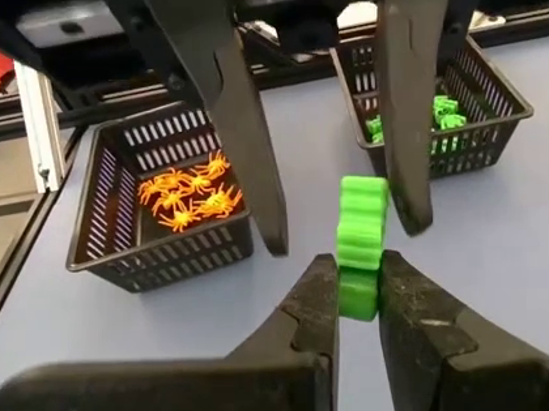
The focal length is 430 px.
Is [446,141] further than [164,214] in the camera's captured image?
No

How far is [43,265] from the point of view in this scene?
13.38 inches

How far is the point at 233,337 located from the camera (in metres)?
0.255

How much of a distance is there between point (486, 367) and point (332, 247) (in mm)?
232

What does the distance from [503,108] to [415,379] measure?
26.4cm

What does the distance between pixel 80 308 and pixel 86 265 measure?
6.7 centimetres

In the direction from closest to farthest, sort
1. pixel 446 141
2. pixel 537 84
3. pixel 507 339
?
pixel 507 339
pixel 446 141
pixel 537 84

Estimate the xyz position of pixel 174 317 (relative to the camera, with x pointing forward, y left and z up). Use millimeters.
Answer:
(276, 62, -71)

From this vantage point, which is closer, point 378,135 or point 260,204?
point 260,204

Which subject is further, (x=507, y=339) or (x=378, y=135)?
(x=378, y=135)

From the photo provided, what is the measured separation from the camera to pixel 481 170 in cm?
29.9

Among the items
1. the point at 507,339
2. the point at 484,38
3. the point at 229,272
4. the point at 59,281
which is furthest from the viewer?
the point at 484,38

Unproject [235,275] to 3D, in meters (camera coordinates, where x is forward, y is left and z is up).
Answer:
(0.287, 0.025, -0.047)

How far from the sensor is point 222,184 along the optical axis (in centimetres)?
34.4

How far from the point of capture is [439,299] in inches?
2.95

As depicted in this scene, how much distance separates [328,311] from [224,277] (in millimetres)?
221

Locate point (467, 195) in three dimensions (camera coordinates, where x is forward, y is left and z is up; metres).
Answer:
(0.287, -0.136, 0.007)

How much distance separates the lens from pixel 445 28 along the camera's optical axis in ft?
0.399

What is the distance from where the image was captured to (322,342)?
0.063 meters

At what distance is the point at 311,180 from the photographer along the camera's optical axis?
0.334 metres

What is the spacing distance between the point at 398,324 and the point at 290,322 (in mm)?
25

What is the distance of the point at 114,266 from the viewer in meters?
0.258

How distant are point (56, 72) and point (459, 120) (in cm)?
28.2
